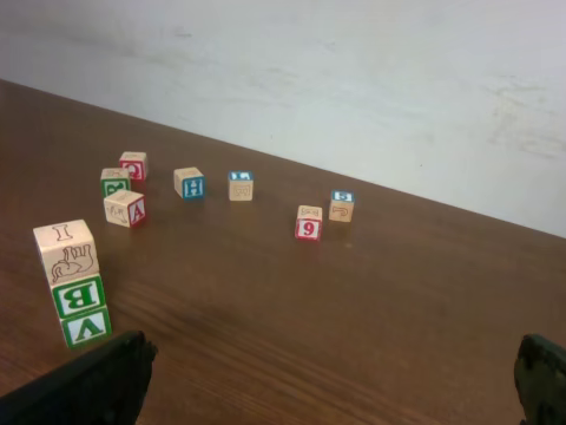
Relative to the jaws, the side-to-side position of the red-bordered block at 307,226 is 3.1 centimetres left.
The approach depth from the fingertips to the red-bordered block at 307,226 is about 33.8 centimetres.
